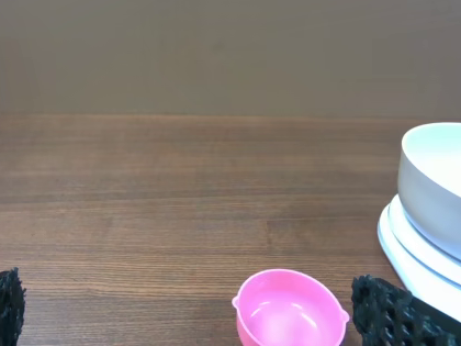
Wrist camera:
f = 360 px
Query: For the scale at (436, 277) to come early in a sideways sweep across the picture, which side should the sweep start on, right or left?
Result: Right.
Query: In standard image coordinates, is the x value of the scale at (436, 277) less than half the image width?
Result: No.
